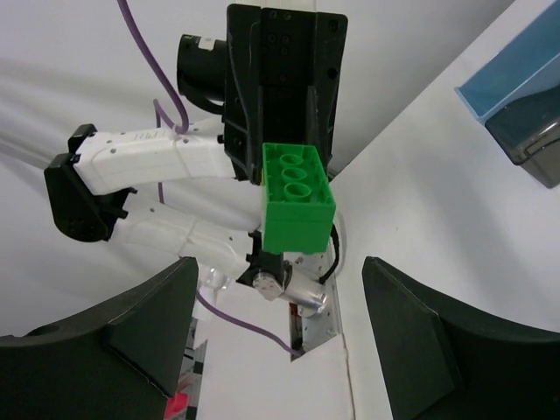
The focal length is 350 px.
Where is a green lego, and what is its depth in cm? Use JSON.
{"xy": [298, 203], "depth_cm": 14.9}
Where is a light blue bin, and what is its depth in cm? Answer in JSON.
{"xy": [526, 67], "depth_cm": 41.5}
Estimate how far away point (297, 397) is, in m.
0.547
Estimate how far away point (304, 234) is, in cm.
15.7
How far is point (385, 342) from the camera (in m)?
0.118
